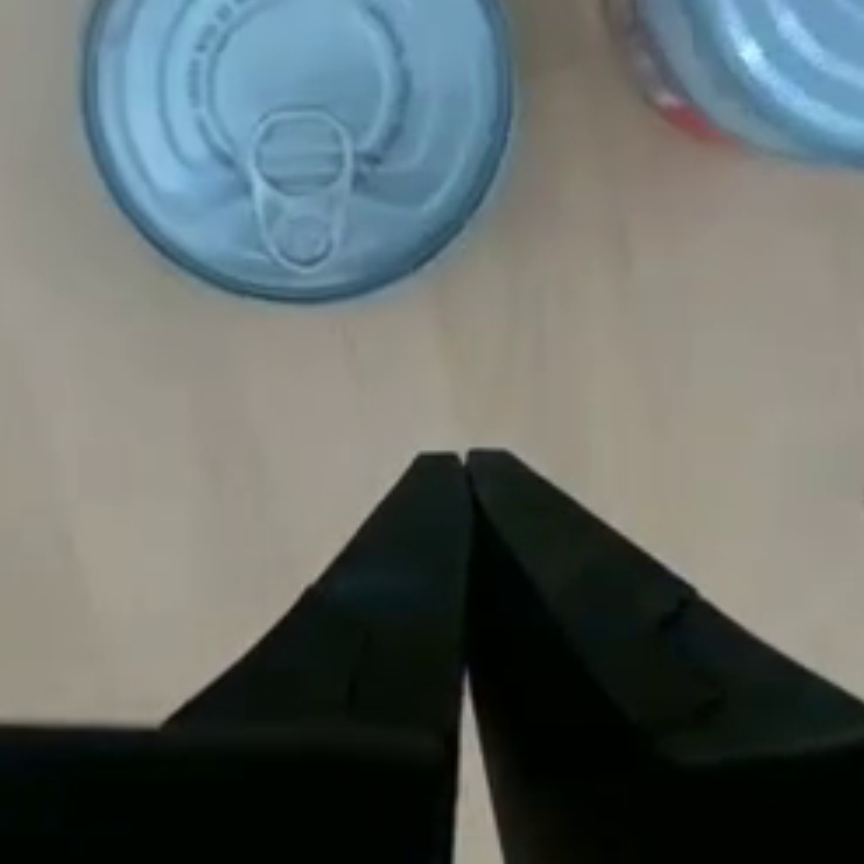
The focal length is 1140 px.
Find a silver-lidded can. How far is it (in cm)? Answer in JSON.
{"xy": [299, 43], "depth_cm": 22.5}
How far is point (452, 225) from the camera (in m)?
0.23
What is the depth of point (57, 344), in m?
0.26
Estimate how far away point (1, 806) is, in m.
0.04
